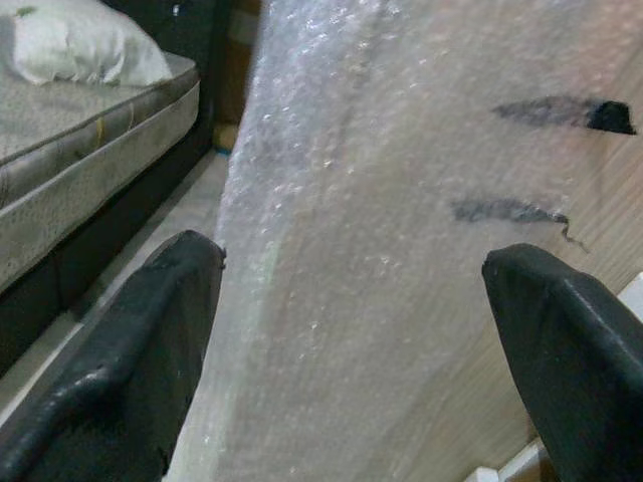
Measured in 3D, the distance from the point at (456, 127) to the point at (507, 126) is 0.024 meters.
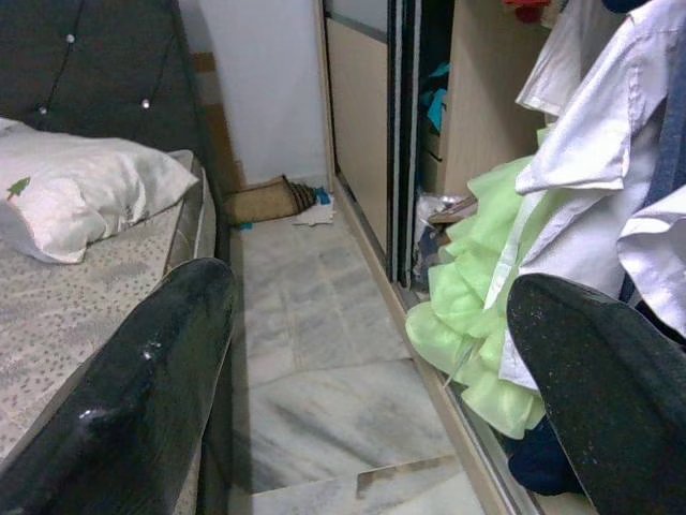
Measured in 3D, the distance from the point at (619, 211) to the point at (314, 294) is 0.956 meters.
